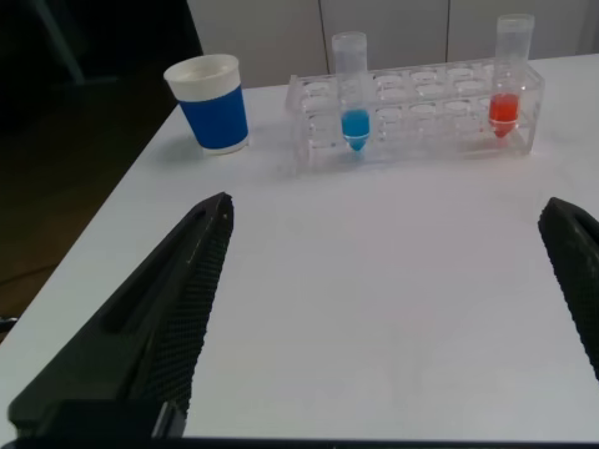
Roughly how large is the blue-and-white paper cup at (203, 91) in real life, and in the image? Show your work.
True span ≈ 10.5 cm
Edge pixels: (199, 56), (212, 150)
Span in the image = sqrt((212 - 199)^2 + (150 - 56)^2) = 95 px
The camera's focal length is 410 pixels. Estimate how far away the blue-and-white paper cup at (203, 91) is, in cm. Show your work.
Depth = focal length * true span / span in the image = 410 * 10.5 / 95 = 45.3 cm
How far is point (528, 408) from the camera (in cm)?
21.8
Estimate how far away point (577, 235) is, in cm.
9.6
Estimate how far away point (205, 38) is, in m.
1.091
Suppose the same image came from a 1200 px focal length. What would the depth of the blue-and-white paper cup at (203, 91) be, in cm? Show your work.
Depth = focal length * true span / span in the image = 1200 * 10.5 / 95 = 132.6 cm
